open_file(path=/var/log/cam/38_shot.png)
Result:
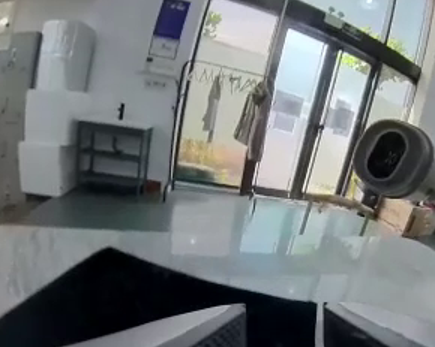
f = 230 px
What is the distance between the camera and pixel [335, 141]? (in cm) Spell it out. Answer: Two hundred eighty-eight centimetres.
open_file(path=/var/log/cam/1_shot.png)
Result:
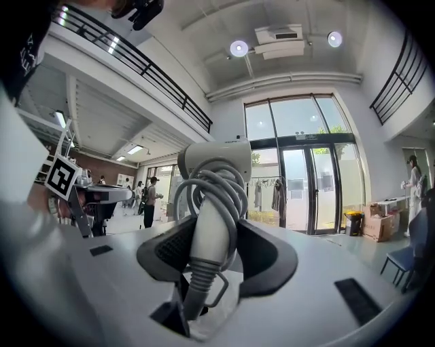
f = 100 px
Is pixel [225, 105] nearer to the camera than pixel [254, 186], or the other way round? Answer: Pixel [254, 186].
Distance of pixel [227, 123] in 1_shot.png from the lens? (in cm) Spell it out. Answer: Three hundred fifteen centimetres.
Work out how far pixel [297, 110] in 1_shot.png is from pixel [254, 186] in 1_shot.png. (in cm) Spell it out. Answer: Two hundred sixty-nine centimetres.
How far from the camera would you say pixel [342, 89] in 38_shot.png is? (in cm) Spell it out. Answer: Two hundred sixty-nine centimetres.
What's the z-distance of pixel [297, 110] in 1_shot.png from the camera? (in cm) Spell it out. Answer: Two hundred forty-one centimetres.
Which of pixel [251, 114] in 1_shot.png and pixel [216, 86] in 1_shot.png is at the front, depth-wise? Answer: Pixel [251, 114] in 1_shot.png.
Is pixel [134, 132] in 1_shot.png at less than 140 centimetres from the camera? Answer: No.
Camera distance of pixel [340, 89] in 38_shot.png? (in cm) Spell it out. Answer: Two hundred sixty-nine centimetres.
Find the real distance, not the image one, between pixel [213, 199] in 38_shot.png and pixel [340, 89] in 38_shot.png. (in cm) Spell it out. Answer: Two hundred twenty-two centimetres.
